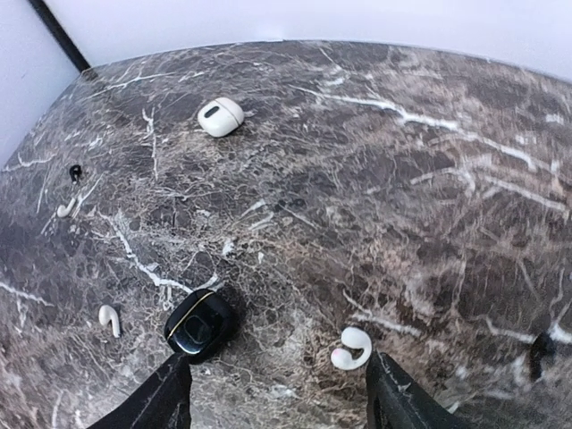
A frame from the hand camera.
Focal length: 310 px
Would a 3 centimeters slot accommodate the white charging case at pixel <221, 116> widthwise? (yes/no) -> No.
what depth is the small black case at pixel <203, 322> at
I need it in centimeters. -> Approximately 19.5 centimeters.
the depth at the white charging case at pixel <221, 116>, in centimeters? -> Approximately 30.6 centimeters.
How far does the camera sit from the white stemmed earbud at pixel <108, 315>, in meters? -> Approximately 0.233 meters.
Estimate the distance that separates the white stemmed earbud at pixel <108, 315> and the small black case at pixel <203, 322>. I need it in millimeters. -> Approximately 107 millimeters.
